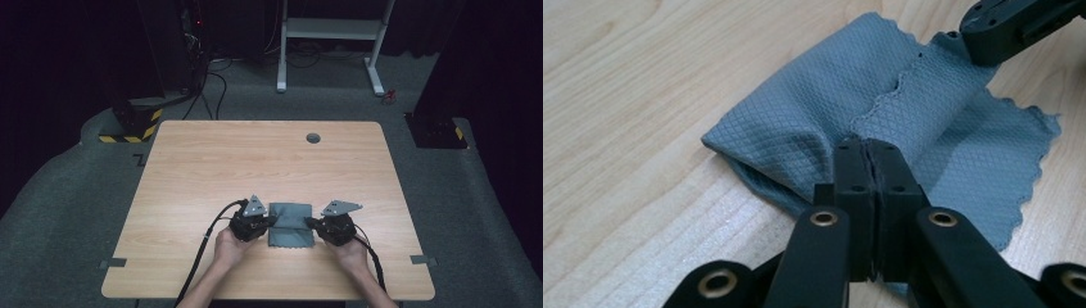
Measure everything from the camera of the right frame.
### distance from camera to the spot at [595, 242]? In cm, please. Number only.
13.0

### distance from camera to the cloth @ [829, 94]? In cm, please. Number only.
12.7

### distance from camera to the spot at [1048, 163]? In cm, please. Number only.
15.2

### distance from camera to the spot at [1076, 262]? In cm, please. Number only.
12.8

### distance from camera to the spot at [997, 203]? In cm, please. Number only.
13.9

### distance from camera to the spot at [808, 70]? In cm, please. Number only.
13.2

